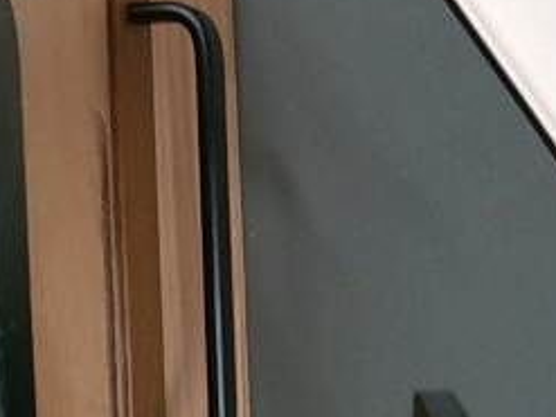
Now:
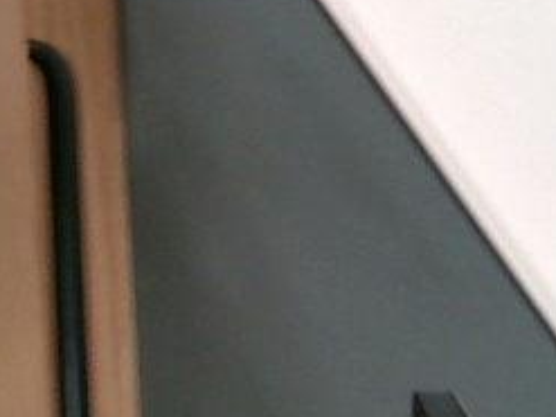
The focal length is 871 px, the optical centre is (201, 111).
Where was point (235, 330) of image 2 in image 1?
[341, 278]
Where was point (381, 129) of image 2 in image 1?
[487, 92]
